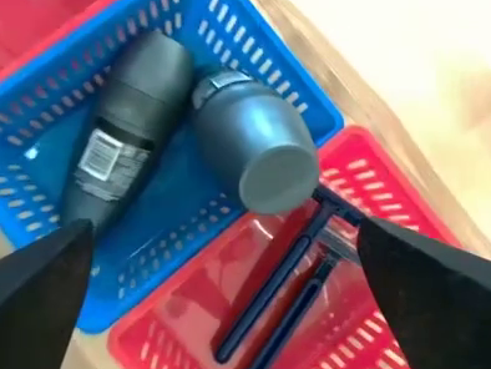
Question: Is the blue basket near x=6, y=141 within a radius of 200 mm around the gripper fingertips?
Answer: yes

